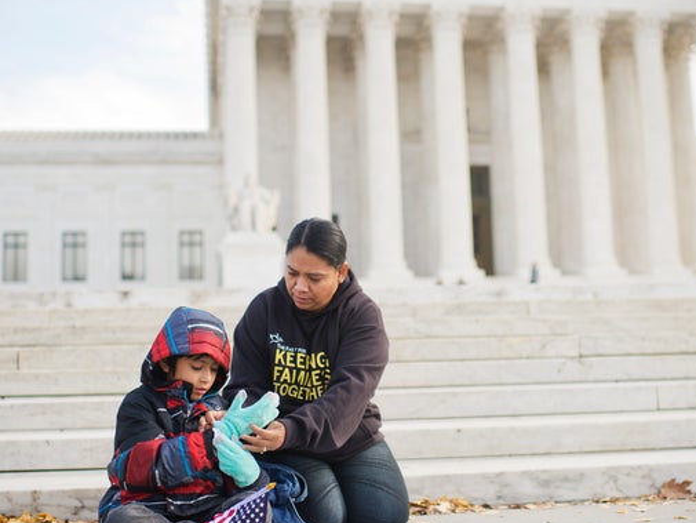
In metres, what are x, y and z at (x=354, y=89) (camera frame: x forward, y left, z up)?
(40.58, -0.36, 8.82)

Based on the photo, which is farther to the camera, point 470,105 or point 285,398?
point 470,105

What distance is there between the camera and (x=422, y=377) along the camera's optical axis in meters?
8.82

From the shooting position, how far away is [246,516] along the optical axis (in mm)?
4592

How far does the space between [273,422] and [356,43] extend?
35.1 metres

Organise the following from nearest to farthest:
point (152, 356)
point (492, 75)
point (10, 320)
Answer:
point (152, 356) → point (10, 320) → point (492, 75)

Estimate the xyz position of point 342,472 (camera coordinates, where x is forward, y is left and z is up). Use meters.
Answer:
(5.53, 0.04, -1.49)

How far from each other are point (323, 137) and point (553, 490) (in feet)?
96.6

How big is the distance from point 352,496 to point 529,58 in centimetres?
3368

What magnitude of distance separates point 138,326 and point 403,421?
494cm

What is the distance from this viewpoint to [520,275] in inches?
1359

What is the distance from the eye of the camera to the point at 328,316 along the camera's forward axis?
5.55m

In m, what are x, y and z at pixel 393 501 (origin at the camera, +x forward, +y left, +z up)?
(5.28, -0.31, -1.62)

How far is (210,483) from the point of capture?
4890mm

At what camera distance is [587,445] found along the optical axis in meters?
7.37

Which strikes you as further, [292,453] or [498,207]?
[498,207]

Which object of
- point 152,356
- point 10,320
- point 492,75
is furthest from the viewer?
point 492,75

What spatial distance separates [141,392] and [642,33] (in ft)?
123

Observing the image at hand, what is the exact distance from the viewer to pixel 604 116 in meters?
39.5

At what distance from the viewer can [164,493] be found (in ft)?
15.9

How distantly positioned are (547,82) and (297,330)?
39505 mm

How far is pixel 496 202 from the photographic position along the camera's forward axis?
128 feet
